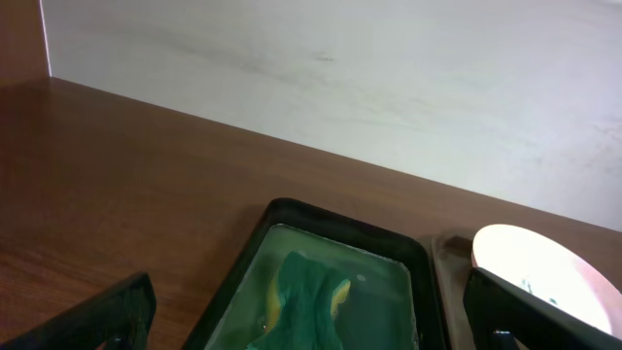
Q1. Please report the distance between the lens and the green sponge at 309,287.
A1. 28.1 centimeters.

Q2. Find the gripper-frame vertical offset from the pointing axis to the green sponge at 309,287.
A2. 14.1 centimeters down.

